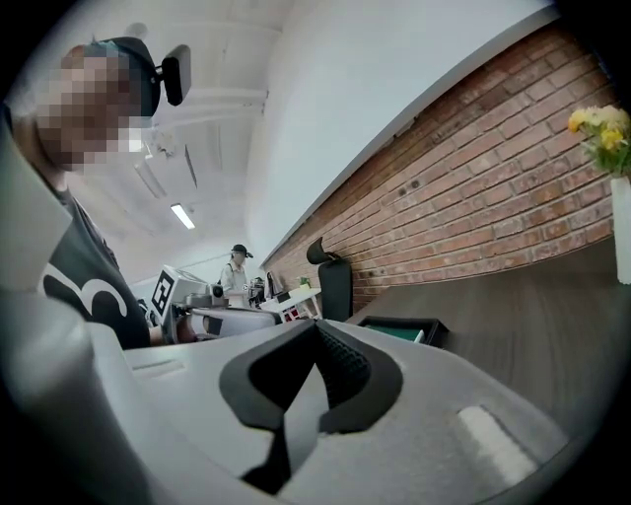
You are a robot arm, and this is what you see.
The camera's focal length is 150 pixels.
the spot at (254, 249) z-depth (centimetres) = 355
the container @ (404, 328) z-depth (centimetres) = 30
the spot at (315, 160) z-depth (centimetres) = 85
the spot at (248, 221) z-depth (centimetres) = 349
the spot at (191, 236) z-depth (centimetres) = 332
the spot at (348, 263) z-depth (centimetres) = 85
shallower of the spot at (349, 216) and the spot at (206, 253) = spot at (349, 216)
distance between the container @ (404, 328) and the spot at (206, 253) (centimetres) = 428
